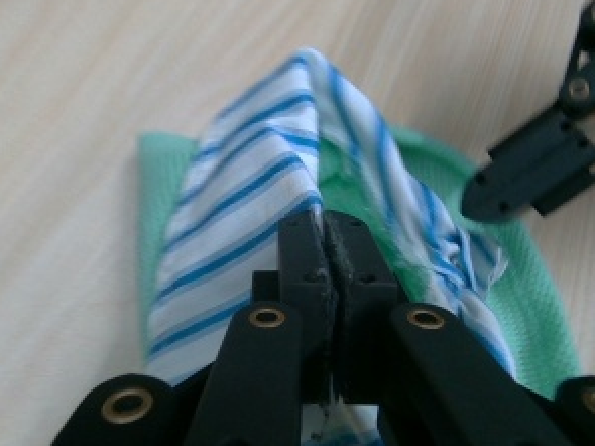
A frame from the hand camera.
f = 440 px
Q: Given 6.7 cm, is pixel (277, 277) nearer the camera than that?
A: No
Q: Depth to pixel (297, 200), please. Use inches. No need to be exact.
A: ~4 in
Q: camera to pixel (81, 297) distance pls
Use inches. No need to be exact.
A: ~6 in
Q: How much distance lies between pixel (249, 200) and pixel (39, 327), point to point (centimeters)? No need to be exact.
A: ~9 cm
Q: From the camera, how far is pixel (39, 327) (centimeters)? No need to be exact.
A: ~15 cm
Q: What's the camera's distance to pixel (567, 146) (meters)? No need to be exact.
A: ~0.13 m
